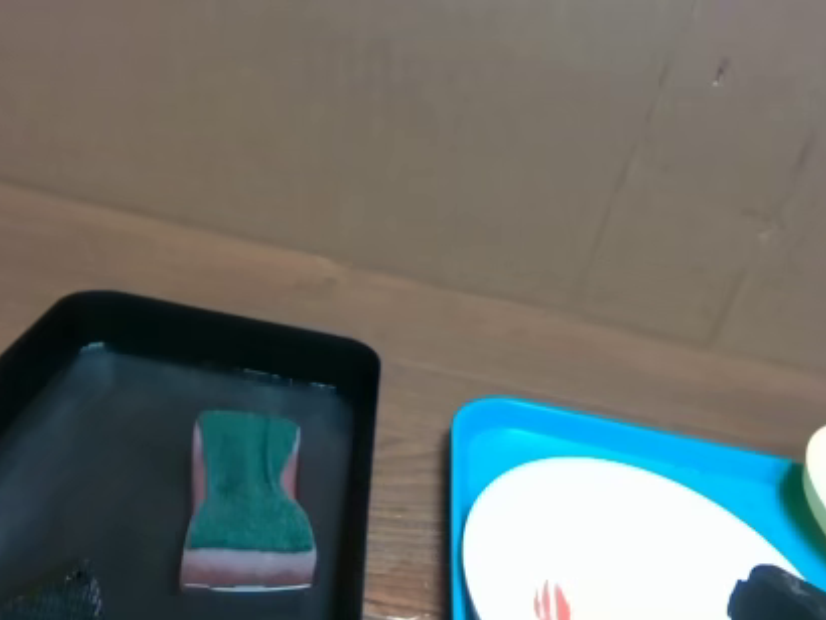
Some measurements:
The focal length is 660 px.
> Would the white plate at (585, 524) be close enough for the gripper fingertips to reach if they can move at most 500 mm in a straight line?
(A) No
(B) Yes
B
> Does the sponge fall outside a 100 mm radius around the gripper's fingertips?
(A) Yes
(B) No
A
> Direction check: does moving the white plate at (585, 524) to the black tray at (39, 482) mean going left or right in the image?
(A) left
(B) right
A
> Quick check: if the gripper pushes 130 mm straight ahead, do the fingertips go beyond the black tray at (39, 482)?
(A) No
(B) Yes
A
